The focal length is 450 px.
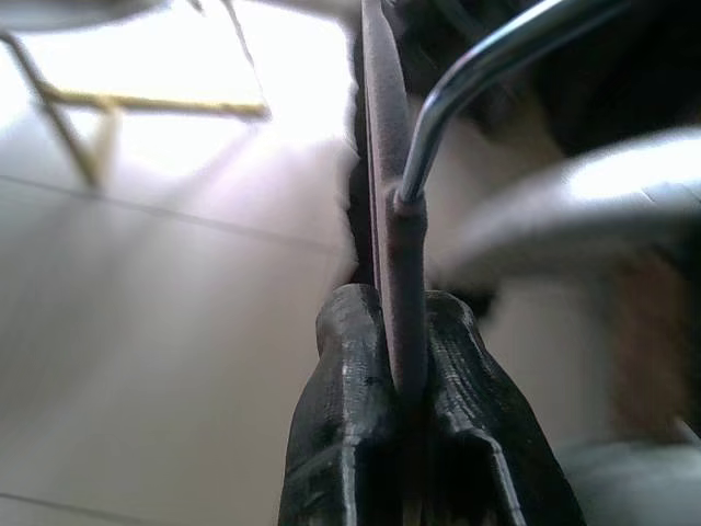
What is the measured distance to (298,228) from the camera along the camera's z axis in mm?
973

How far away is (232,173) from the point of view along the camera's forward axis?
3.260ft

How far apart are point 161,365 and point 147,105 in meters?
0.596

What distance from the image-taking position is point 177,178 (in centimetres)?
97.6

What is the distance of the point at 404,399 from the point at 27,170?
1153 millimetres

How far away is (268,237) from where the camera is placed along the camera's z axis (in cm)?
95.9

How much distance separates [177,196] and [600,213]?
850 millimetres

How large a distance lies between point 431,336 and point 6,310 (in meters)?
1.079

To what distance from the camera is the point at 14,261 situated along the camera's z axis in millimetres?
899

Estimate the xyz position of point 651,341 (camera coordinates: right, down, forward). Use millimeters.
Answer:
(574, 145, 848)

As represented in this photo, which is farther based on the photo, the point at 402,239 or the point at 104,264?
the point at 104,264

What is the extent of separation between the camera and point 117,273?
0.910 metres

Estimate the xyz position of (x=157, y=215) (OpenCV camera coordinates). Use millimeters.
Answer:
(-423, -109, 948)

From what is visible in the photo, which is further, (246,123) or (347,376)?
(246,123)

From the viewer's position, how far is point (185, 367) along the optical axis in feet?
2.873

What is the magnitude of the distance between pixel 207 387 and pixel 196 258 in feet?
0.873

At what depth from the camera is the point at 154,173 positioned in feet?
3.192

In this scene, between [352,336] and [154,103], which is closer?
[352,336]

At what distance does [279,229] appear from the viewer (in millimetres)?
967

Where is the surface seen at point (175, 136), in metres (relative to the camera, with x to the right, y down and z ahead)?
(-0.407, -0.296, 1.004)

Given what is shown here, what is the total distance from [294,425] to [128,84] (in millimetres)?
1181
